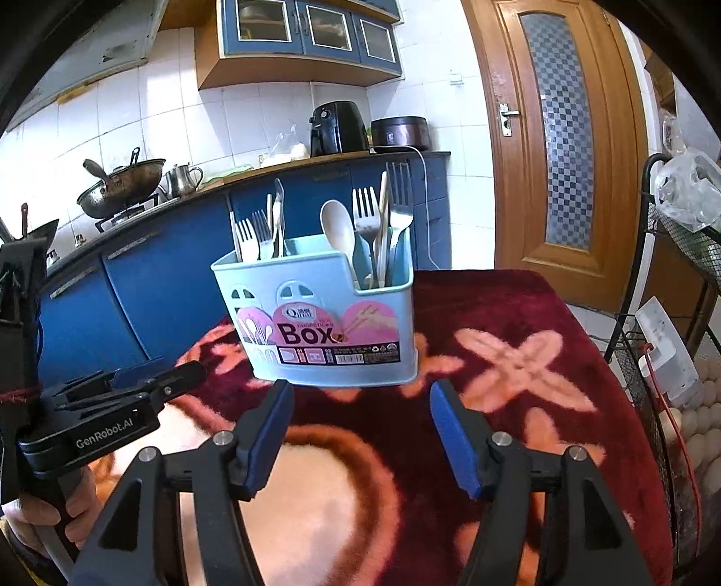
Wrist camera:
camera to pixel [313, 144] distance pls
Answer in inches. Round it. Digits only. 44
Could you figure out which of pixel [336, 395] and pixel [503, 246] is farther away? pixel [503, 246]
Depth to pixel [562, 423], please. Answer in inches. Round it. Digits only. 7
